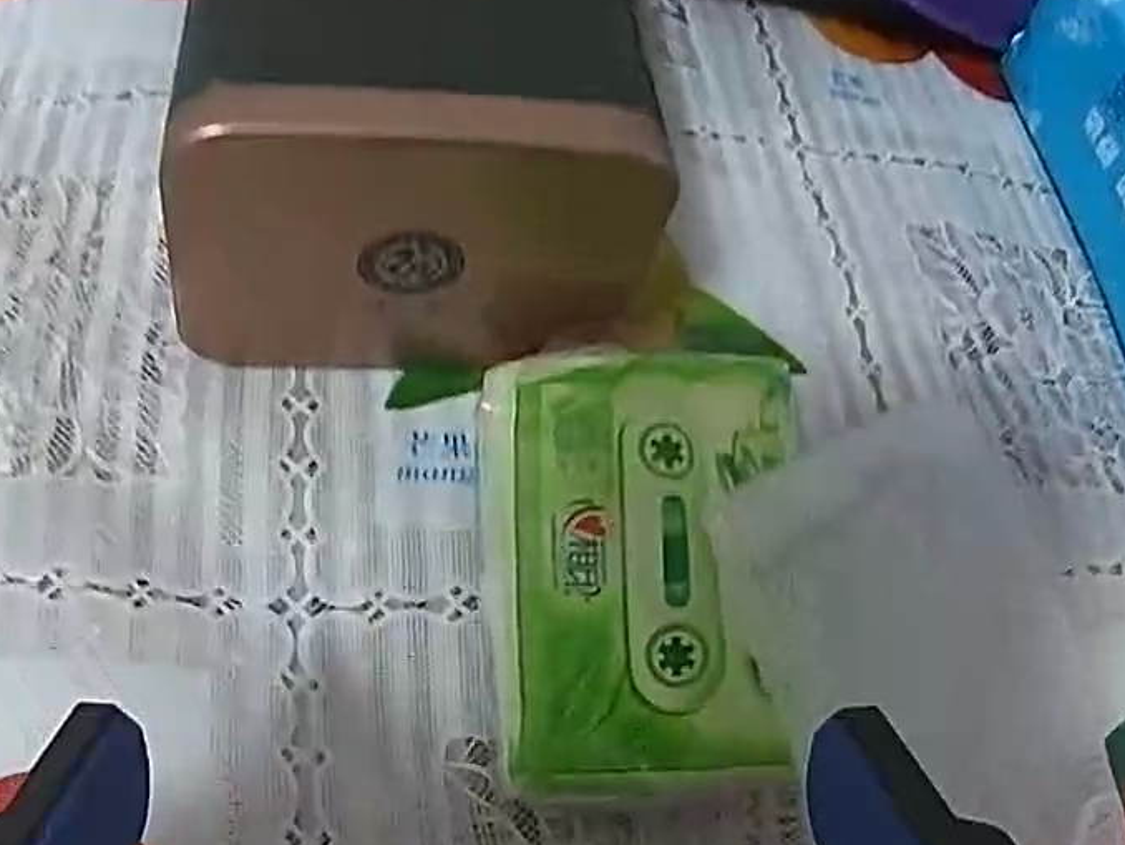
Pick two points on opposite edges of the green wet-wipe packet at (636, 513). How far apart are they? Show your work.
Physical span ~ 7.1 cm
Endpoints: (636, 356), (636, 794)
Span in the image = 794 - 356 = 438 px
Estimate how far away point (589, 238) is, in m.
0.166
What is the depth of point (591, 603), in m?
0.153
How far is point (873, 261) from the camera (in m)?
0.231
